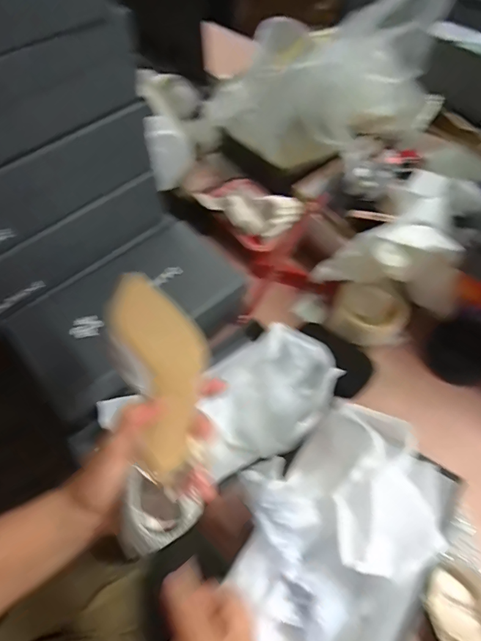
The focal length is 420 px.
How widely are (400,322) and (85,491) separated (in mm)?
442

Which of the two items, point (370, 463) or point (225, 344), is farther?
point (225, 344)

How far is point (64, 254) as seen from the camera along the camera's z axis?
55.8 centimetres

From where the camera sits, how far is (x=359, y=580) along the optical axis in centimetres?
44.7

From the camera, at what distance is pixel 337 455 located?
52.5 centimetres

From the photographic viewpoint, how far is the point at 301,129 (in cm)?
72.9

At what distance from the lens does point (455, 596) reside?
1.513 ft

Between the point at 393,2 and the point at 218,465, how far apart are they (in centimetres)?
69.2

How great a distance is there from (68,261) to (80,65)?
246mm

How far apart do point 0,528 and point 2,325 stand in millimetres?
325

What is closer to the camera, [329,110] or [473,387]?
[473,387]

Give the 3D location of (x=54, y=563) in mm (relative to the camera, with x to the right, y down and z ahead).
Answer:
(-144, 187, 329)

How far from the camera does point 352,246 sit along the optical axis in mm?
609

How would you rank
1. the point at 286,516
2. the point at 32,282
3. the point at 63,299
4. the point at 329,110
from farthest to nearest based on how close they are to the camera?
1. the point at 329,110
2. the point at 63,299
3. the point at 32,282
4. the point at 286,516

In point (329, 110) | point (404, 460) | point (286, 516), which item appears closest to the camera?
point (286, 516)

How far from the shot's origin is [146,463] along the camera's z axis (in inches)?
12.28

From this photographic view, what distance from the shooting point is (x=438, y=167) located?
2.425ft

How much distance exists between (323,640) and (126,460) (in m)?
0.29

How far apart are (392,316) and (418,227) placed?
122 millimetres

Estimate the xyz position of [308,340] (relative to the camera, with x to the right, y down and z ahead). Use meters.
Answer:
(0.090, 0.026, 0.564)

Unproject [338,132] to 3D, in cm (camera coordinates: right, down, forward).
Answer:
(17.3, -33.3, 73.9)

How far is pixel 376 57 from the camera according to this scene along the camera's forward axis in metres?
0.66

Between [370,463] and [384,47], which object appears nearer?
[370,463]
